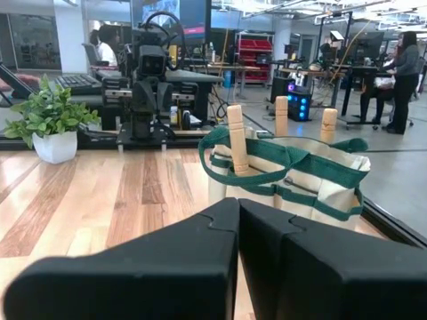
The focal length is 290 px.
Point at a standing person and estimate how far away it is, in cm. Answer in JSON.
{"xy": [406, 75], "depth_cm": 420.8}
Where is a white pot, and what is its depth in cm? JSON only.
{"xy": [55, 147], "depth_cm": 60.9}
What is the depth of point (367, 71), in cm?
463.3
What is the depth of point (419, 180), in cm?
310.0
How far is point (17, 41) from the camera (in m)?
4.202
